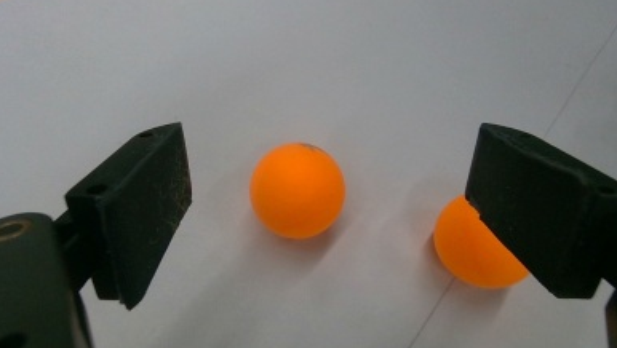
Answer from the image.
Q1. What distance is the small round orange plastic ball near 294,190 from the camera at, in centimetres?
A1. 12.8 cm from the camera.

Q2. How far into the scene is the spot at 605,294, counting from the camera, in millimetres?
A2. Roughly 161 mm from the viewpoint.

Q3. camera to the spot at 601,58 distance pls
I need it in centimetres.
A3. Approximately 25.0 cm.

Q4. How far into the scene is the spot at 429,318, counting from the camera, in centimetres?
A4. About 14.7 cm from the camera.

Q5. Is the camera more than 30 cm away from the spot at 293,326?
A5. No.

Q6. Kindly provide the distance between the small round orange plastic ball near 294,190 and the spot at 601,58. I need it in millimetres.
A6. roughly 265 mm

